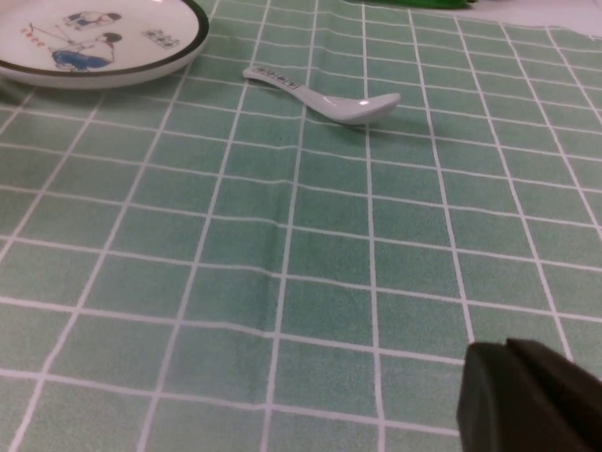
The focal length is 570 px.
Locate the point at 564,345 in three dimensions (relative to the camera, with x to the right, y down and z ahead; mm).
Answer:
(135, 61, 293)

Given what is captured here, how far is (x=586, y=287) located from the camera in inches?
12.87

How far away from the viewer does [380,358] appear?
27.2 centimetres

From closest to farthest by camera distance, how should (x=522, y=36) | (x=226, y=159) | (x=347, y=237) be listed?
1. (x=347, y=237)
2. (x=226, y=159)
3. (x=522, y=36)

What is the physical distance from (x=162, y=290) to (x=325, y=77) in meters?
0.261

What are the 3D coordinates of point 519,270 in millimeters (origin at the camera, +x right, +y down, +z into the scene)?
(126, 26, 330)

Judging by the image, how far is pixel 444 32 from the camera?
0.572 metres

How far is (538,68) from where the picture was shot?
53.7 centimetres

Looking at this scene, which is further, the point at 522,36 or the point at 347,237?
the point at 522,36

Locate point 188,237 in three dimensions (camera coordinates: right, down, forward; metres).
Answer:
(-0.063, 0.007, 0.318)

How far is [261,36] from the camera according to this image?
20.39 inches

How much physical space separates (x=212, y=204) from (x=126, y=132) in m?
0.093

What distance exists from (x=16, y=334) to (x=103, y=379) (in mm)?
48

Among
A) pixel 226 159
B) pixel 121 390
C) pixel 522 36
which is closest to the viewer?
pixel 121 390

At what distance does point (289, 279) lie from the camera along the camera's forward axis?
0.303 m

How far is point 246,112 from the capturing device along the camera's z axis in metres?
0.421

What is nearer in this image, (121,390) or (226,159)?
(121,390)

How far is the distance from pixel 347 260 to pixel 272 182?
7.9 cm

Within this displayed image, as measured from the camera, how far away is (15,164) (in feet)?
1.137

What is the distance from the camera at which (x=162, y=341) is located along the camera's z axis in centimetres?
26.4

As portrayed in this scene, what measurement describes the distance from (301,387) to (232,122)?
0.721 ft

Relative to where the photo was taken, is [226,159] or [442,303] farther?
[226,159]

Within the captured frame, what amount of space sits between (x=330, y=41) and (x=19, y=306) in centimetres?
36.9
